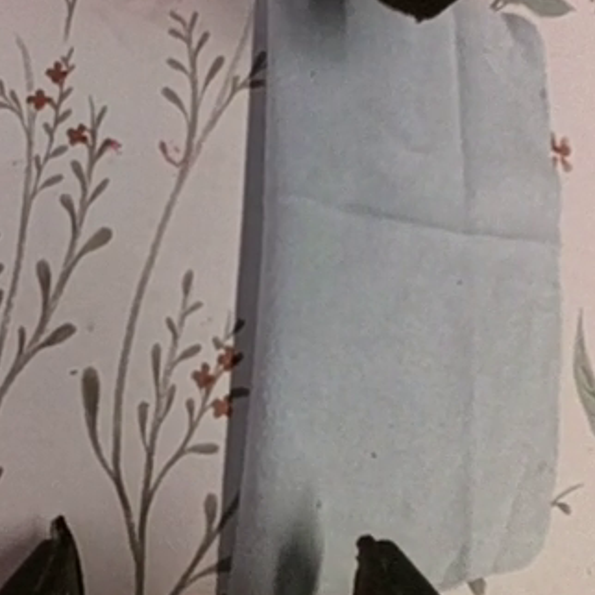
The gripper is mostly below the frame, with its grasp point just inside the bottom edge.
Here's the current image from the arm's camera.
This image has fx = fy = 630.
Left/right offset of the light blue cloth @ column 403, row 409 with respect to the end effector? Right: 3.6 centimetres.
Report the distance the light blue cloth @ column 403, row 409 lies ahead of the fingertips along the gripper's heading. Roughly 3.0 centimetres.
